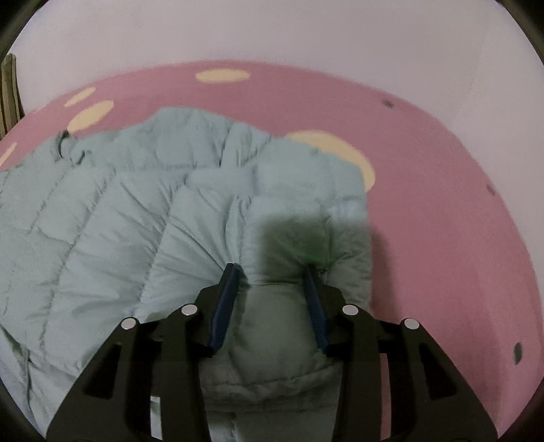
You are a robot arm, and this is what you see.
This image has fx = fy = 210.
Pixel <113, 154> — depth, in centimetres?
~14.3 cm
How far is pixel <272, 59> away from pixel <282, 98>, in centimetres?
~26.9 cm
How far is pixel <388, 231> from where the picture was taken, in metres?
~0.157 m
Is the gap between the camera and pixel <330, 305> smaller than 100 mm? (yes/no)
Yes
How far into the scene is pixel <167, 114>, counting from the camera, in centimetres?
~17.7 cm
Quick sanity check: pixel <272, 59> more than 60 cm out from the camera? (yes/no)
No
